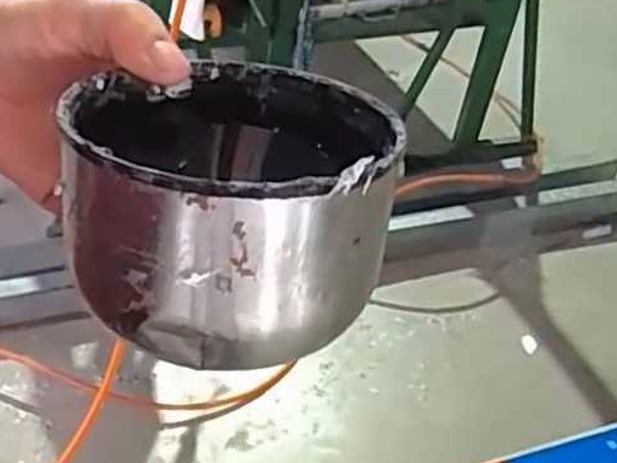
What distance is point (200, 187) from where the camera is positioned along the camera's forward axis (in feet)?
0.66

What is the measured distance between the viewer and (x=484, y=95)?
262.8 cm

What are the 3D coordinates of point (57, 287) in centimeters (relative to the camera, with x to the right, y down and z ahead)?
(-54.5, 12.2, 174.3)

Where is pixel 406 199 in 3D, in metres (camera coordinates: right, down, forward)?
(0.251, -0.083, 2.158)

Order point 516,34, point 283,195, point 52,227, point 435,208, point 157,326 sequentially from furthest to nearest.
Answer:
point 516,34, point 435,208, point 52,227, point 157,326, point 283,195

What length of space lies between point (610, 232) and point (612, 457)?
2.42 m

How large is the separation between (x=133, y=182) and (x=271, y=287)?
0.05 metres

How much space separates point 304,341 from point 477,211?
2.04 metres

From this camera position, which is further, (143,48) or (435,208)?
(435,208)

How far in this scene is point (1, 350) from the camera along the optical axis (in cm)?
165.8

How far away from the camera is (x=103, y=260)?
220 mm

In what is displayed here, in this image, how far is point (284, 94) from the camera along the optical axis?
0.29m

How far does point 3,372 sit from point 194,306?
157.0cm

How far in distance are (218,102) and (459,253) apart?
6.542 ft

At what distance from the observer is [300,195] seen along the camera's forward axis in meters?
0.21

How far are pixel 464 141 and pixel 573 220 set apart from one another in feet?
1.33

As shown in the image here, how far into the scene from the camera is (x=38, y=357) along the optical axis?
1.71 metres

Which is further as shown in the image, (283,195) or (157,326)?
(157,326)

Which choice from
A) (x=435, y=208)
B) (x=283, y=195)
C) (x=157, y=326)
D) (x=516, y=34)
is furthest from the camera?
(x=516, y=34)

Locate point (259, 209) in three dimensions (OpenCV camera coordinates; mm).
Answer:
(-12, -5, 204)

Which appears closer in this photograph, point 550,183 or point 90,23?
point 90,23

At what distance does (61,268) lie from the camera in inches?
70.33

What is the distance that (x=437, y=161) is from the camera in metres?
2.62
